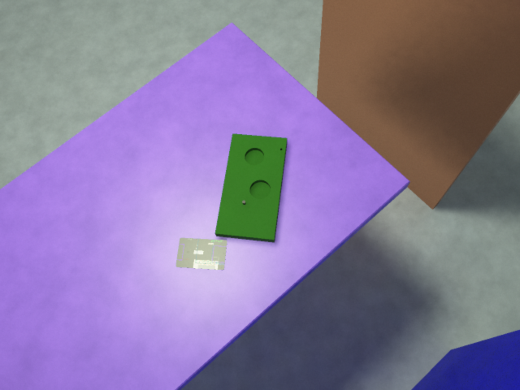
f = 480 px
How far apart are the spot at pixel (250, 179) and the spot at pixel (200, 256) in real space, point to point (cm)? 17
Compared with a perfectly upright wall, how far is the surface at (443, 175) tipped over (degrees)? 0
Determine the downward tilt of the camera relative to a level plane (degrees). 67
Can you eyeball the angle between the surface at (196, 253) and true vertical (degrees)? 90
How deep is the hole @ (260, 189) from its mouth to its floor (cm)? 1
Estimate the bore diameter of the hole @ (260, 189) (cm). 4
